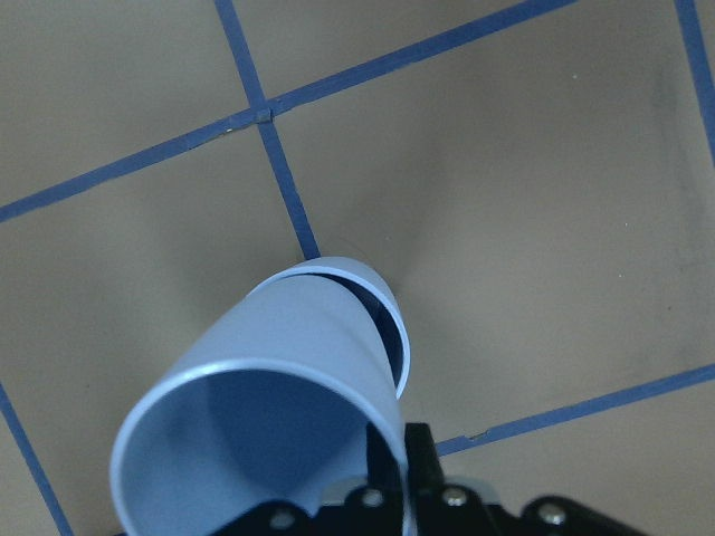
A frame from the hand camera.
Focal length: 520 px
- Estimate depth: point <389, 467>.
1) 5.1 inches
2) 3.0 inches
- 1
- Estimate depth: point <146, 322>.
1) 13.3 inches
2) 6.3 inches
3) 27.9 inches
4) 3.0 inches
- 1
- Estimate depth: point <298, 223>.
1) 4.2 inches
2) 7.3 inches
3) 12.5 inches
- 3
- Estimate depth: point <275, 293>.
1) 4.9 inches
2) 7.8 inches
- 2
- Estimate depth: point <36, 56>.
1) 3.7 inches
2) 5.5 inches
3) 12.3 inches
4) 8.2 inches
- 3
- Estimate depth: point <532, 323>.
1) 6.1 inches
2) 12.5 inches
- 2
